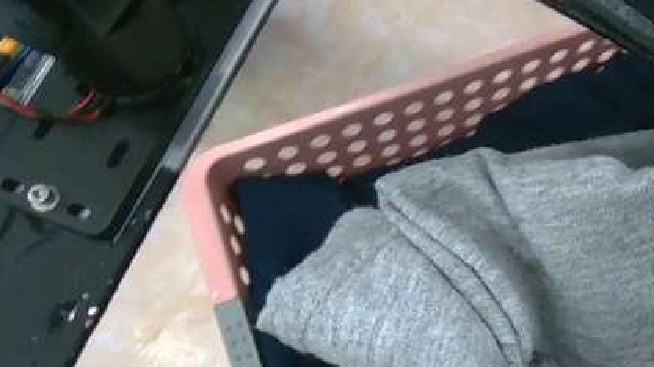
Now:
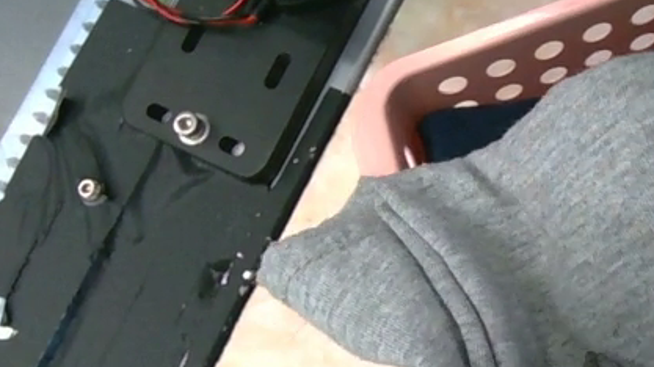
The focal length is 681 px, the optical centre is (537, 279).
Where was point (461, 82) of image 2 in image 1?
[261, 161]
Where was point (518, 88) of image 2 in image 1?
[303, 166]
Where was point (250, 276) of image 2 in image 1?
[94, 312]
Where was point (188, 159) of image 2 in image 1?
[39, 222]
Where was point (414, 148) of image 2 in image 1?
[229, 206]
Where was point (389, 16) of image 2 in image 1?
[210, 114]
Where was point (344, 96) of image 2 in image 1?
[173, 173]
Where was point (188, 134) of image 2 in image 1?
[41, 202]
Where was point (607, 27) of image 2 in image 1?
[359, 127]
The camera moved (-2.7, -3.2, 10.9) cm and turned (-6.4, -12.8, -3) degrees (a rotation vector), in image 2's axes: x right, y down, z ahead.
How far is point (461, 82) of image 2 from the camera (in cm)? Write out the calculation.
Match in image 1: (261, 161)
Lens distortion: small
With the camera's turn undone = (261, 161) rotated by (6.4, 12.8, 3) degrees = (429, 80)
Disparity in x = 429 − 461 = -32 px
Pixels from centre = 429 − 537 = -108 px
Depth = (focal length × move right − pixels from centre × move ahead) / disparity = (681 × (-2.7) − (-108) × 10.9) / (-32) = (-1838.7 − (-1177.2)) / (-32) = -661.5 / (-32) = 20.7 cm
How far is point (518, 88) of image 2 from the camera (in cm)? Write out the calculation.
Match in image 1: (303, 166)
Lens distortion: small
With the camera's turn undone = (303, 166) rotated by (6.4, 12.8, 3) degrees = (468, 85)
Disparity in x = 468 − 518 = -50 px
Pixels from centre = 468 − 537 = -69 px
Depth = (focal length × move right − pixels from centre × move ahead) / disparity = (681 × (-2.7) − (-69) × 10.9) / (-50) = (-1838.7 − (-752.1)) / (-50) = -1086.6 / (-50) = 21.7 cm
